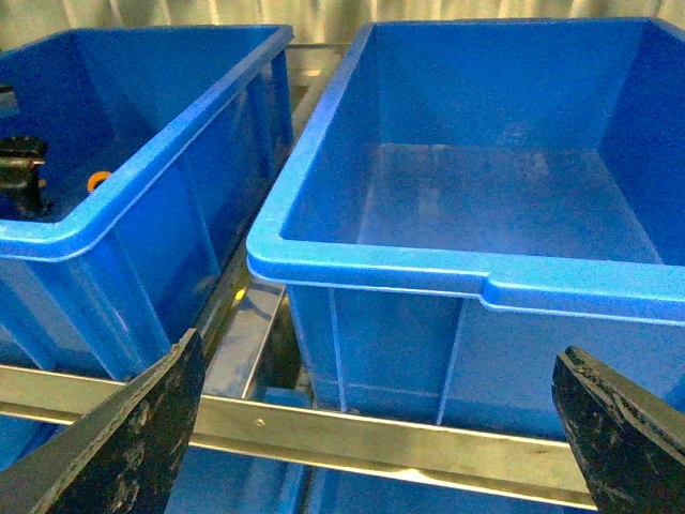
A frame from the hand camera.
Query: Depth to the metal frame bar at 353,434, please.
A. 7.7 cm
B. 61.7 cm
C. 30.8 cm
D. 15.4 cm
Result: C
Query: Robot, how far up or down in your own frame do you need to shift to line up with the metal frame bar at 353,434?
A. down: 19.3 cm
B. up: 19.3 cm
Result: A
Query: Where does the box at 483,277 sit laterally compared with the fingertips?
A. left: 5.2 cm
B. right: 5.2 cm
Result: B
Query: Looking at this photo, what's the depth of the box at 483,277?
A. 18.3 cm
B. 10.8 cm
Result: A
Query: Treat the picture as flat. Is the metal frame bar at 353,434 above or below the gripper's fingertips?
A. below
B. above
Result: A
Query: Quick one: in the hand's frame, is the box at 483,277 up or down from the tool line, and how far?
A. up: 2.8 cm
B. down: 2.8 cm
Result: B
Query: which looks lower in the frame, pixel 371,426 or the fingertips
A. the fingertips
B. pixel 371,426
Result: B
